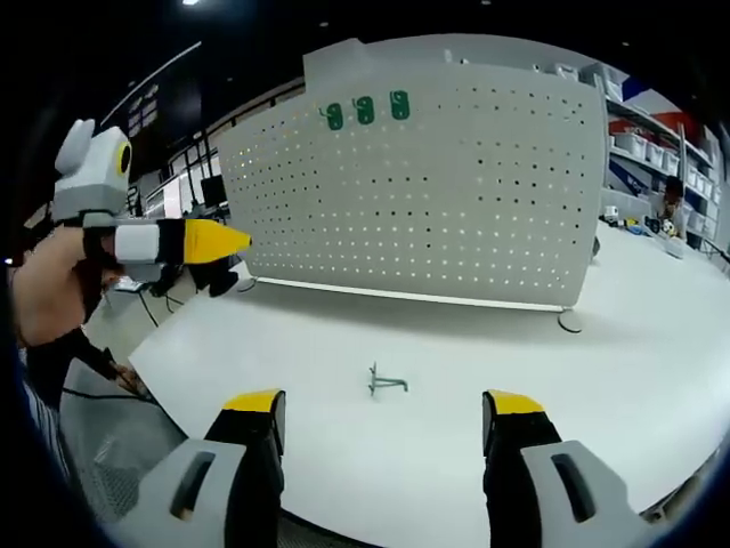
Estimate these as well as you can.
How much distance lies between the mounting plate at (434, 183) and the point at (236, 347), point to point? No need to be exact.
I'd say 41 centimeters.
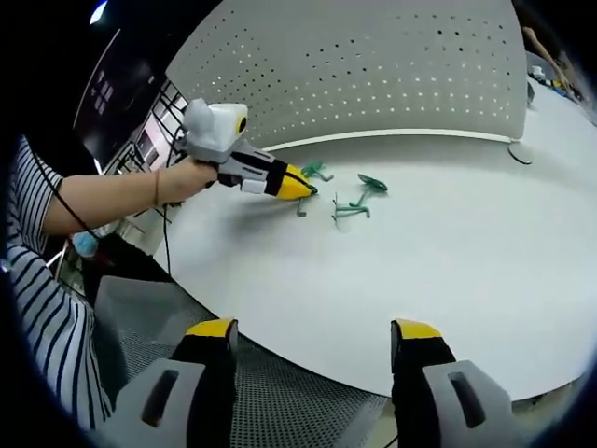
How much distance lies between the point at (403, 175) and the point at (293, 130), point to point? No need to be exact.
I'd say 26 centimeters.
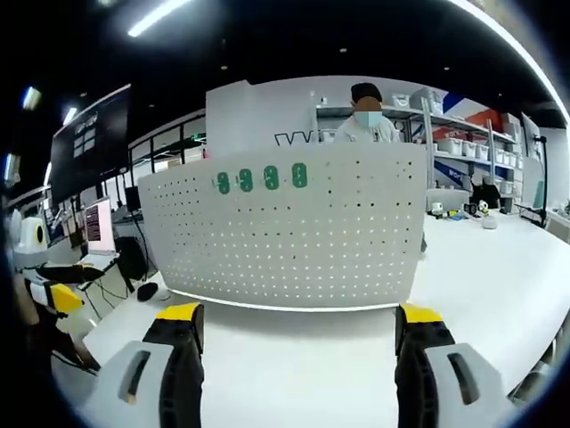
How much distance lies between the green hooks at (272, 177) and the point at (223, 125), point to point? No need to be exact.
I'd say 283 centimeters.
